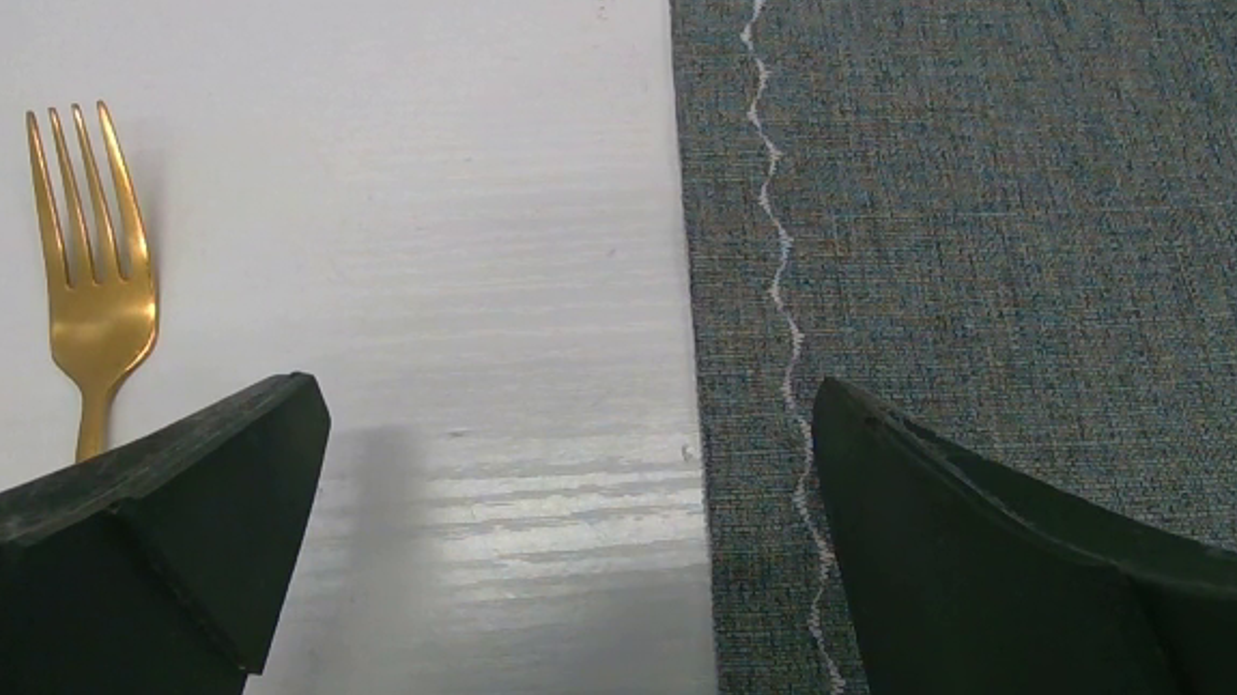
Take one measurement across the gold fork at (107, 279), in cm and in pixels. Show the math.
Actual size ≈ 2.5 cm
Endpoints: (48, 286), (153, 274)
Apparent size = √((153 − 48)² + (286 − 274)²) = 106 px
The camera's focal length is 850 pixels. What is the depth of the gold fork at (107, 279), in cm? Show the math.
Depth = focal length × actual size / apparent size = 850 × 2.5 / 106 = 20.0 cm
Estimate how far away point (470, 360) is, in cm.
19.3
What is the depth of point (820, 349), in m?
0.189
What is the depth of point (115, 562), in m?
0.088
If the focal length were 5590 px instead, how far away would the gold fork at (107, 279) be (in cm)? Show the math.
Depth = focal length × actual size / apparent size = 5590 × 2.5 / 106 = 131.8 cm
